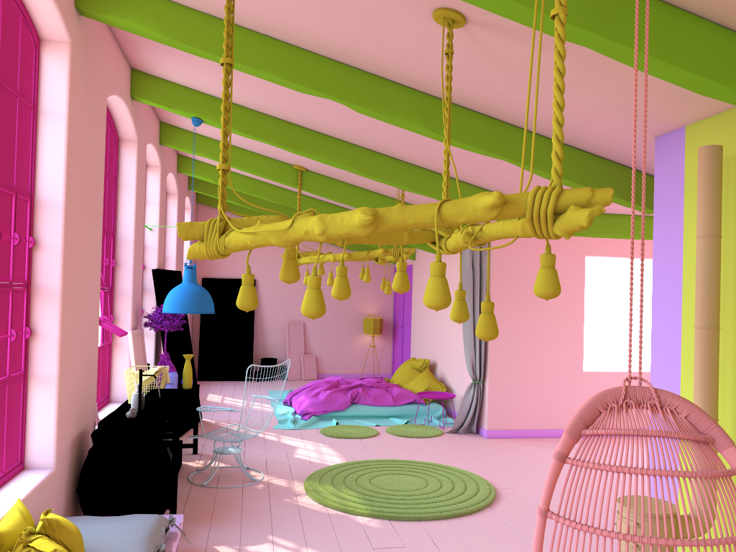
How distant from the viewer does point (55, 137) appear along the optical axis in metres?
4.30

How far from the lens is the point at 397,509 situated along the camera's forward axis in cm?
560

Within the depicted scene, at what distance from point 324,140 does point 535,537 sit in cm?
513

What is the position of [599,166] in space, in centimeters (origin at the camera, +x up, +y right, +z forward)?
(93, 184, 505)

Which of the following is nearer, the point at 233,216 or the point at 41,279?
the point at 41,279

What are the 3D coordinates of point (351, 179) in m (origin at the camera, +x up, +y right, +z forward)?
(1.38, -0.21, 8.47)

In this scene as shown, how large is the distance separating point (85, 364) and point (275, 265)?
369 inches

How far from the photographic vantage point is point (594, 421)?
2.40 meters

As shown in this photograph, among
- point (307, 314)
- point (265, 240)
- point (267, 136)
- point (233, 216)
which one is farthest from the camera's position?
point (233, 216)

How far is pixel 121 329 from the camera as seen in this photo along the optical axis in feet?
21.1

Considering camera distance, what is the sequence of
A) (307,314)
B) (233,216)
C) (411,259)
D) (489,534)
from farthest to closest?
(233,216) → (411,259) → (489,534) → (307,314)

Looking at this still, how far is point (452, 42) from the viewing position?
358 centimetres

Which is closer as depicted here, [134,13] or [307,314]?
[307,314]

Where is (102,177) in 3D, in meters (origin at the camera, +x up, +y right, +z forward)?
(0.88, -2.21, 5.31)

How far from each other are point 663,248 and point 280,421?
21.1 feet

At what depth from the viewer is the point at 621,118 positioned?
4.26 meters

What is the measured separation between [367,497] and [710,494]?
4087mm

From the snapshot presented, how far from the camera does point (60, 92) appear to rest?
431 centimetres

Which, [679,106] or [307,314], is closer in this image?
[307,314]

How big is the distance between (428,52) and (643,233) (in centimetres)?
219

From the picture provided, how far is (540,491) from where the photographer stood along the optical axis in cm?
639

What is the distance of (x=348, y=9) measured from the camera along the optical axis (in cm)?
386

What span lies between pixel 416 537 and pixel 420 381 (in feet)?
18.0
